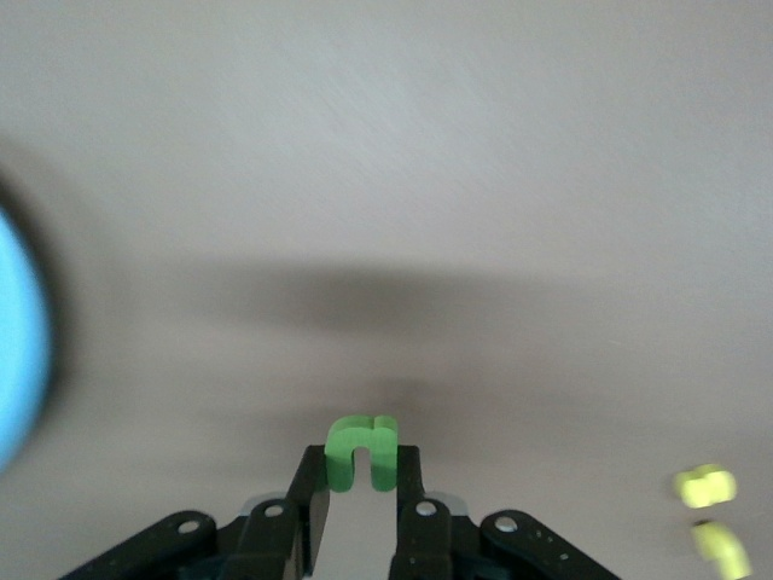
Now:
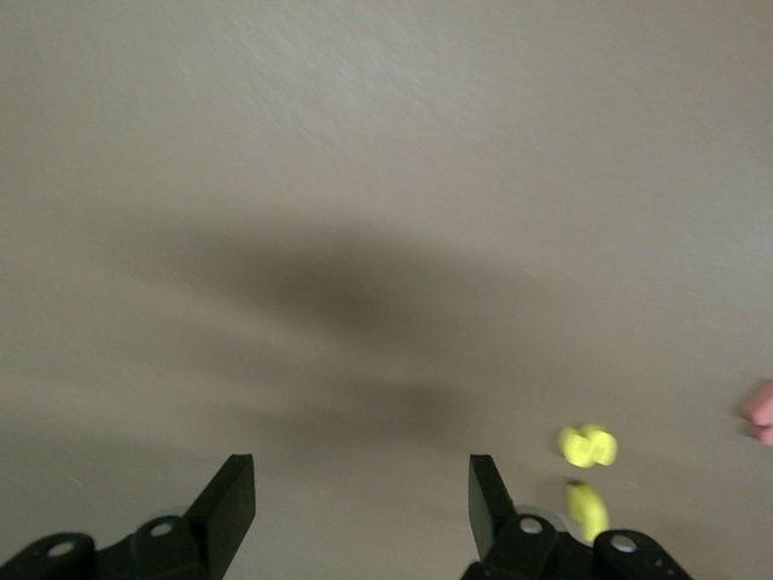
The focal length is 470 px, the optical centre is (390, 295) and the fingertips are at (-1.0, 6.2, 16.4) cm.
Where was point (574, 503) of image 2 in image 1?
[703, 542]
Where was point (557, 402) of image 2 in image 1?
[666, 449]
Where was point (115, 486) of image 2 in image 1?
out of view
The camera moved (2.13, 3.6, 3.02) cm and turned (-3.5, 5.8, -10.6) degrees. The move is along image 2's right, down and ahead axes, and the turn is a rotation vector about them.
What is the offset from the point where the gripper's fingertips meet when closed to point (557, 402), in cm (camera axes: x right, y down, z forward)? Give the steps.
In image 1: (666, 449)
Lens distortion: small
With the camera's turn undone = (666, 449) rotated by (3.5, -5.8, 10.6) degrees = (573, 452)
Parallax in y = 452 - 402 = 50 px
Pixels from centre = 452 - 295 = 157 px
Depth = (focal length * move down - pixels from centre * move ahead) / parallax = (470 * 3.6 - 157 * 3.02) / 50 = (1692 - 474.14) / 50 = 1217.86 / 50 = 24.4 cm
Right of the camera = (x - centre x) * depth / focal length = (557 - 390) * 24.4 / 470 = 8.7 cm
Down from the camera = (y - centre y) * depth / focal length = (402 - 295) * 24.4 / 470 = 5.6 cm
Offset = (right, down, depth) - fingertips = (8.7, 5.6, 24.4) - (-1.0, 6.2, 16.4) = (9.7, -0.6, 8.0) cm
If I closed now, would that point be between the fingertips? no
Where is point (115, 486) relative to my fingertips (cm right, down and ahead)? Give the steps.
In image 1: out of view, so can't triangulate
Estimated depth ≈ 23.0 cm
Right of the camera ≈ -13.6 cm
Down from the camera ≈ 9.5 cm
Offset = (right, down, depth) - fingertips = (-13.6, 9.5, 23.0) - (-1.0, 6.2, 16.4) = (-12.6, 3.3, 6.6) cm
If I closed now, would that point be between the fingertips? no
